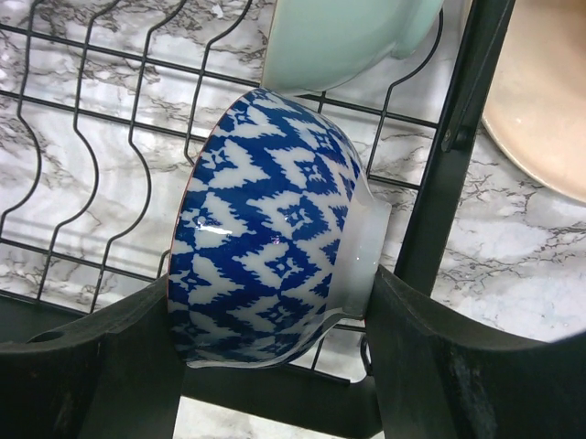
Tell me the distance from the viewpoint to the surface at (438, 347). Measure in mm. 66
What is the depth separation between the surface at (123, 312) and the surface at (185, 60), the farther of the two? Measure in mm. 136
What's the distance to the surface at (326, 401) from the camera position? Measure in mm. 195
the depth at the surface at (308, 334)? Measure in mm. 117
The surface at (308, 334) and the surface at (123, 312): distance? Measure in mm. 56
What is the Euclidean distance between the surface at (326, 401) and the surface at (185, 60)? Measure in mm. 222
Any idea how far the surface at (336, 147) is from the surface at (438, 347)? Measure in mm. 72
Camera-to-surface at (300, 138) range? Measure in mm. 110
